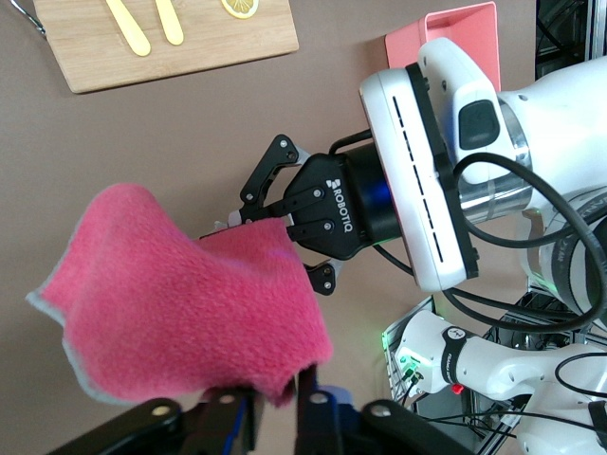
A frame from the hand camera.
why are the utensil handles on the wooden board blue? They're not blue, they're yellow.
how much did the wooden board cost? Can't tell from a photo.
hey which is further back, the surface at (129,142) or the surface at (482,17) the surface at (482,17)
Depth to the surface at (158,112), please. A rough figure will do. approx. 50 centimetres
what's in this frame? A white robot arm with a black gripper is holding a fuzzy cloth above a brownish table, with the camera's own gripper at the bottom edge and a wooden board with yellow utensils at the top left.
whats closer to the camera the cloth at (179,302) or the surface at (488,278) the cloth at (179,302)
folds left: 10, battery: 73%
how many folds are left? There are 10 folds left.
